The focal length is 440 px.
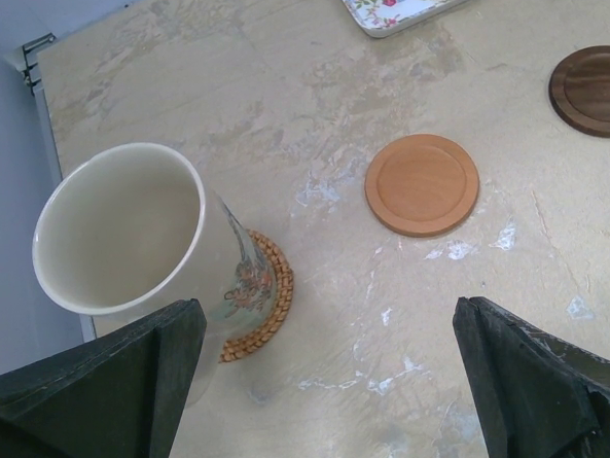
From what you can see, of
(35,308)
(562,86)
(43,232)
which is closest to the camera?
(43,232)

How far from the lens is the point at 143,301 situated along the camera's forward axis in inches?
8.23

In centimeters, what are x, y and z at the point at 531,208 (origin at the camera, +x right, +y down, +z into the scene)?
(17.2, -1.6, 31.9)

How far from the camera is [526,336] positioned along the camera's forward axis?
0.326 feet

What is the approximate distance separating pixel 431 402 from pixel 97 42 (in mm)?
517

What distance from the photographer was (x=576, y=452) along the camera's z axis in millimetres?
70

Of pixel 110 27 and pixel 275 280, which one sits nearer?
pixel 275 280

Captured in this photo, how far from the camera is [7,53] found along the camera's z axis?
574mm

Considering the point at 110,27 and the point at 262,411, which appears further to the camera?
the point at 110,27

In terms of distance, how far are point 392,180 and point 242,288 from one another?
0.15 m

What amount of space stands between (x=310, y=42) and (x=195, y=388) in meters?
0.34

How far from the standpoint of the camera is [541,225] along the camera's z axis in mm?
312

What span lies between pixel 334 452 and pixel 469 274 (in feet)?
0.51

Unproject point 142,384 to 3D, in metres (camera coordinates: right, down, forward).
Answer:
(-0.039, 0.038, 0.112)

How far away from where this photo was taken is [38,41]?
22.58 inches

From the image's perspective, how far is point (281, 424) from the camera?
12.20 inches

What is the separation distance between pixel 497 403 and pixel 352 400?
0.21 metres

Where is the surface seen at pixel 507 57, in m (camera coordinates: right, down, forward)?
(0.181, -0.153, 0.377)

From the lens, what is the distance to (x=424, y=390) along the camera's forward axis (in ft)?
0.96

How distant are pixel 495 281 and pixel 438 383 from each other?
0.08 metres

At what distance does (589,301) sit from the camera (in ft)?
0.93

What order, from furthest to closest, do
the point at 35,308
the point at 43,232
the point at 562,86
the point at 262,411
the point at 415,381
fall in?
1. the point at 35,308
2. the point at 562,86
3. the point at 262,411
4. the point at 415,381
5. the point at 43,232

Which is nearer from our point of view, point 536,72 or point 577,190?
point 577,190
